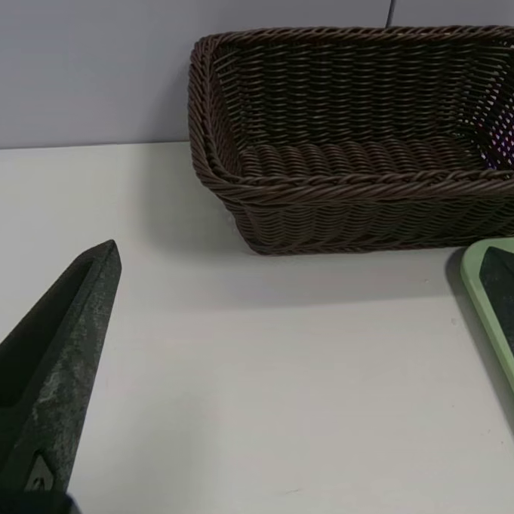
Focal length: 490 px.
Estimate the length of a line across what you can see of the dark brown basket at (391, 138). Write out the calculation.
Real span ≈ 18.8 cm
Edges: (410, 28), (417, 248)
Span in the image = √((417 - 410)² + (248 - 28)²) = 220 px
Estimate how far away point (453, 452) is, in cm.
28.8
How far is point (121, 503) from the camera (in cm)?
26.8
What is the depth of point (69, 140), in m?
0.477
